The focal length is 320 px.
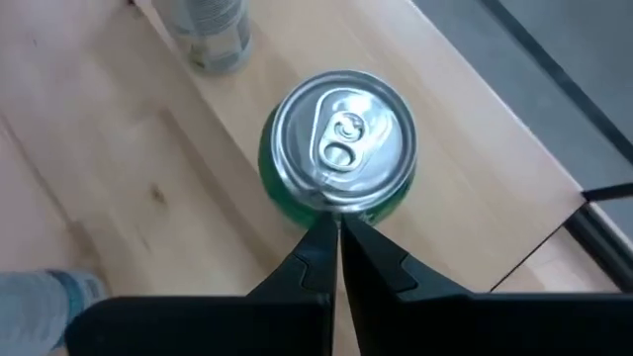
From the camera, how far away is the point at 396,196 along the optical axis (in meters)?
0.115

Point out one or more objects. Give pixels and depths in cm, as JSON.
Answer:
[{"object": "green soda can", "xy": [341, 138], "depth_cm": 11.4}]

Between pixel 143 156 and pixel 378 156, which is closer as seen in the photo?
pixel 378 156

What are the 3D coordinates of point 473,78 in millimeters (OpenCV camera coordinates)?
(132, -83, 267)

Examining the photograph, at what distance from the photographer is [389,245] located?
7.9 cm

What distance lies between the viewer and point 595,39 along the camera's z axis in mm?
1346

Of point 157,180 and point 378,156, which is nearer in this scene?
point 378,156

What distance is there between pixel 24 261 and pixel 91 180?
0.255 ft

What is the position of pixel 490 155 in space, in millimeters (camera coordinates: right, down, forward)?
(137, -17, 251)

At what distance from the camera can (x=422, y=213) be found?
236mm

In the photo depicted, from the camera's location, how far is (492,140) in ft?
0.834

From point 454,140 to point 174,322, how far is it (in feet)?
0.836

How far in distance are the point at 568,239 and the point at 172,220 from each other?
347 millimetres

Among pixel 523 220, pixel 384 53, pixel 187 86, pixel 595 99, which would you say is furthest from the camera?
pixel 595 99

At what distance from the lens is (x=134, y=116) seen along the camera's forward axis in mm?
286

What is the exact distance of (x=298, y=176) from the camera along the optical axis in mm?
108

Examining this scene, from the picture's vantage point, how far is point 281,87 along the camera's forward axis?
0.252 m

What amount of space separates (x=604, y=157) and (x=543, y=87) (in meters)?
0.353
